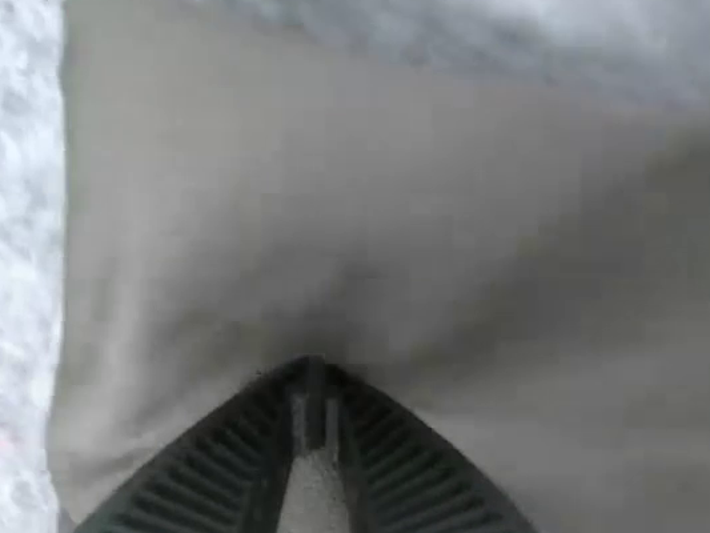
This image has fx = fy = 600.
estimated depth of the surface at (550, 392): 0.123 m
the surface at (8, 355) vs the surface at (280, 427) farther: The surface at (8, 355)
the surface at (104, 427) z-depth: 0.131 m
distance the surface at (420, 163) to the surface at (104, 427): 0.088 m
the surface at (552, 209) camera depth: 0.110 m
camera range to the surface at (420, 163): 0.113 m
